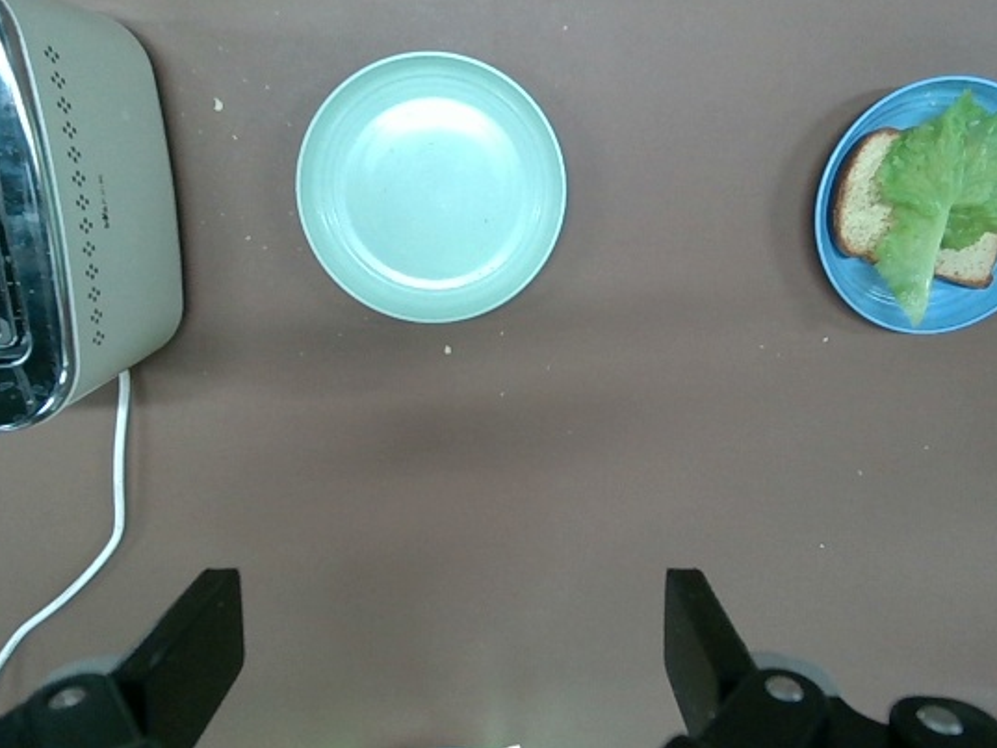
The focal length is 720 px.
What's the spacing between the jaw tips and the toaster at pixel (39,219) in cm? Format: JSON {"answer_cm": 32.7}
